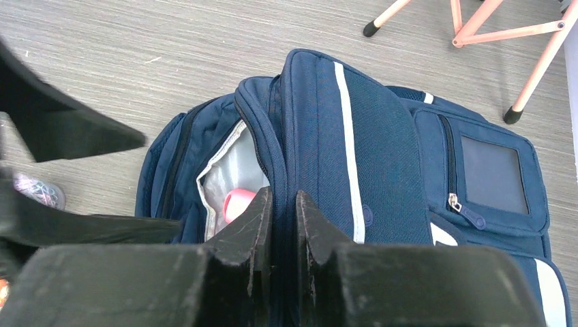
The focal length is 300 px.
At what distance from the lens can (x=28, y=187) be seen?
1.103ft

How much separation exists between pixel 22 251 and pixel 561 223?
586 mm

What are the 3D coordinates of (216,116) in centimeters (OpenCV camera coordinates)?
(-8.2, -5.3, 32.6)

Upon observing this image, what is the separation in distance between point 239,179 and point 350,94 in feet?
0.572

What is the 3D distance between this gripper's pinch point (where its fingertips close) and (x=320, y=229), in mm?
57

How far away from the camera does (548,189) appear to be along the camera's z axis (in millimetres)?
434

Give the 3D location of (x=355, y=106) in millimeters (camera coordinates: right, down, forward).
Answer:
(46, -41, 209)

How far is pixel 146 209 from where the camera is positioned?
1.028 ft

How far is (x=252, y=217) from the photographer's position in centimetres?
10.4

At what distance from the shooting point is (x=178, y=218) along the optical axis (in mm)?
321

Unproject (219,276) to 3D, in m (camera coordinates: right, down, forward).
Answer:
(-0.011, 0.017, 0.043)

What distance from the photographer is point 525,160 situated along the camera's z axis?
0.336 meters

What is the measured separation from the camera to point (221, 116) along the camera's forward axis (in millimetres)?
324

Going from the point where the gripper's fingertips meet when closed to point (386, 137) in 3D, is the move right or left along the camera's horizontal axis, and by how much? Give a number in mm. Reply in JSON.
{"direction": "right", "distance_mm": 73}

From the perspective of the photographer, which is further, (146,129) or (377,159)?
(146,129)

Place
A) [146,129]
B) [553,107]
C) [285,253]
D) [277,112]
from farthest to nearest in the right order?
[553,107] → [146,129] → [277,112] → [285,253]

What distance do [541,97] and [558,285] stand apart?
351mm

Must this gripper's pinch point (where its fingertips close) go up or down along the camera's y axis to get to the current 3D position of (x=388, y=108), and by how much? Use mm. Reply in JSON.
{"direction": "up", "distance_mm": 60}

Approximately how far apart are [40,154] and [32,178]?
0.186 m

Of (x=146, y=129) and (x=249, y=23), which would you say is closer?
(x=146, y=129)

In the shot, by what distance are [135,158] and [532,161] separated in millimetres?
497

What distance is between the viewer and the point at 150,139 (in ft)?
1.357

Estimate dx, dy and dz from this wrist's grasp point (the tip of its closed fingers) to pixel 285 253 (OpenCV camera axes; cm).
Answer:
(0.1, 2.1, -2.5)

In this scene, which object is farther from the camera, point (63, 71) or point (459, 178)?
point (63, 71)

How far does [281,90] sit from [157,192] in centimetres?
20.7

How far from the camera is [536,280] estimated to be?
10.84 inches

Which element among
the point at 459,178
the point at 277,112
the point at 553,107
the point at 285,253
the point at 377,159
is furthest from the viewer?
the point at 553,107
